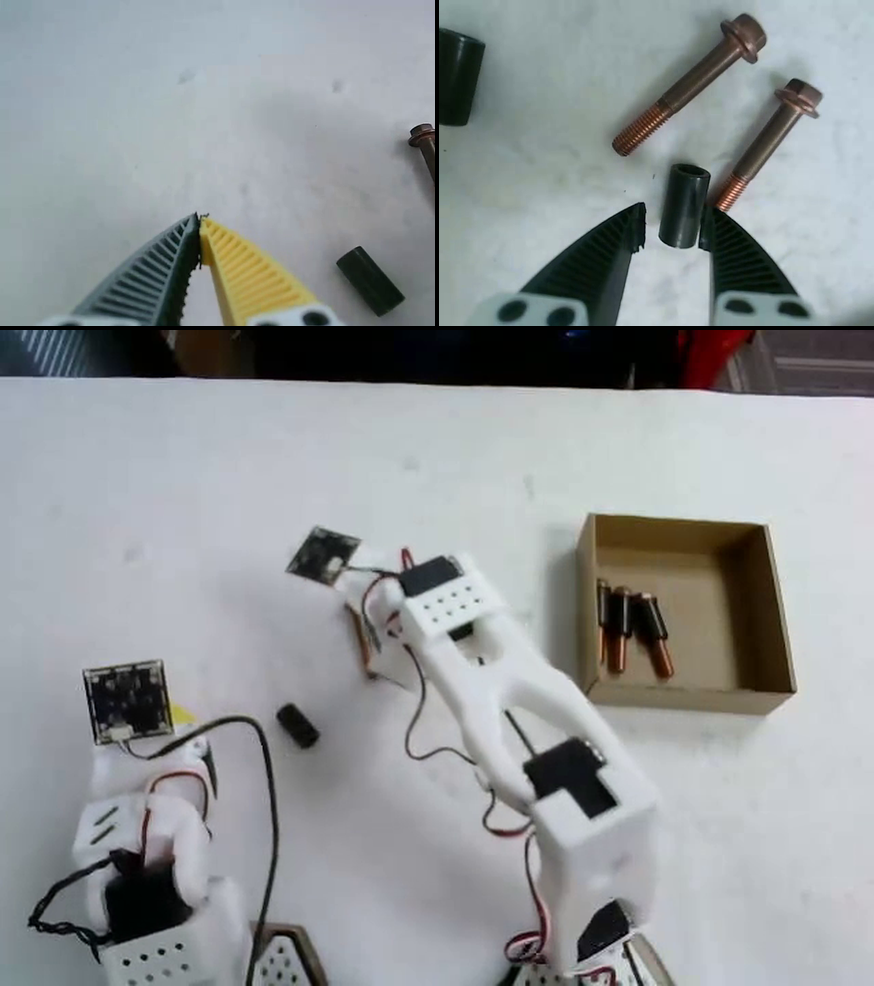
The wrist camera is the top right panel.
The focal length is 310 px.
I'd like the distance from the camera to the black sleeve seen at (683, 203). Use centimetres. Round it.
Around 13 cm.

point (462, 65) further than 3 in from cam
yes

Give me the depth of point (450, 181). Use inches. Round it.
I'd estimate 5 in.

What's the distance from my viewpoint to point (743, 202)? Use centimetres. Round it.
Looks like 15 cm.

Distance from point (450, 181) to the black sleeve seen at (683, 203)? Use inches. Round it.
Straight line: 4 in.

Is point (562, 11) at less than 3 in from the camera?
no

